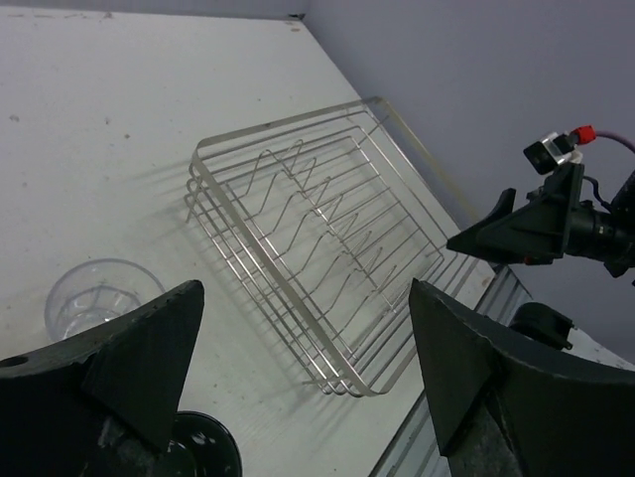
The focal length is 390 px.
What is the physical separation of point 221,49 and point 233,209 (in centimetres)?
41.6

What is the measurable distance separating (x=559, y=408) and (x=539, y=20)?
31.04 inches

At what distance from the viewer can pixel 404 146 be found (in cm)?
86.1

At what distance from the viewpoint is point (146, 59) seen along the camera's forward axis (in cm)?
54.5

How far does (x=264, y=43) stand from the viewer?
0.733 meters

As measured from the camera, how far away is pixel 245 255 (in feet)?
1.599

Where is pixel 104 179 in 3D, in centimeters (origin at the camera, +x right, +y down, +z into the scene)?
(-24.4, -6.9, 42.7)

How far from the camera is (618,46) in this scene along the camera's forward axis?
609mm

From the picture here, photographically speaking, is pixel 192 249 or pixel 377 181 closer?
pixel 192 249

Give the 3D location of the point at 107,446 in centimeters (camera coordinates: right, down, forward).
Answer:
(-5.0, 4.7, 8.9)

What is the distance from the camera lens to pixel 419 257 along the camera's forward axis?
27.37 inches

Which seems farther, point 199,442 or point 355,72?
point 355,72

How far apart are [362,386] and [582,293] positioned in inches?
25.39

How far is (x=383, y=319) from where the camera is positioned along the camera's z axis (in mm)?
574

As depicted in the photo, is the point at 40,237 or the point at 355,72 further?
the point at 355,72

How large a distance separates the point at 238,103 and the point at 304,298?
1.085 feet

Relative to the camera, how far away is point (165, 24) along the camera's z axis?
1.971 feet
